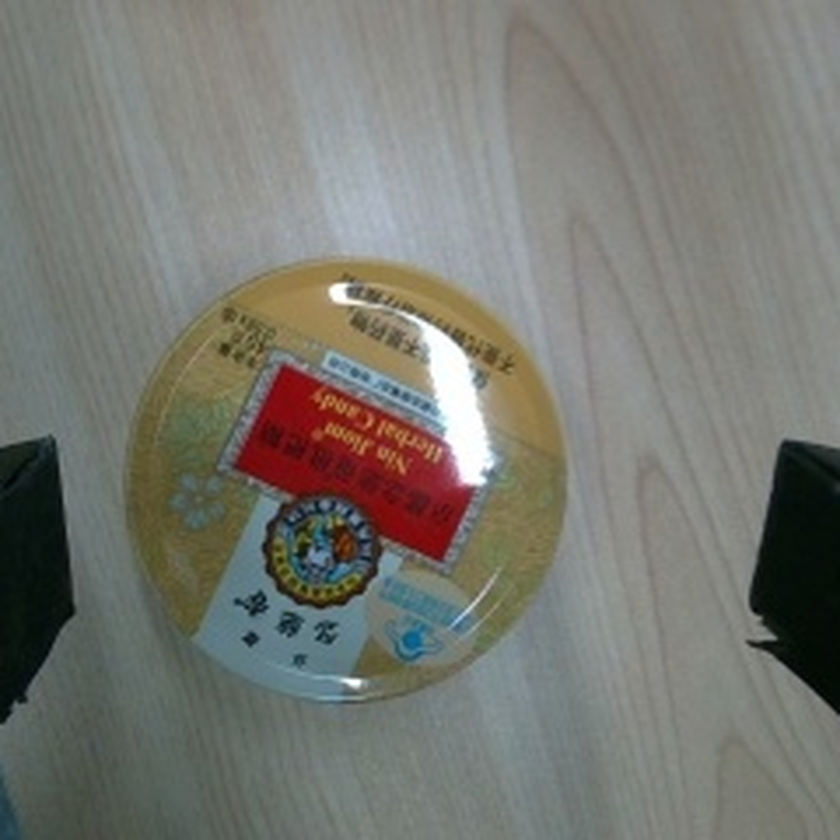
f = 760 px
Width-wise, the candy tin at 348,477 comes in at 3 inches.
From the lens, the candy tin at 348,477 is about 5 inches away.
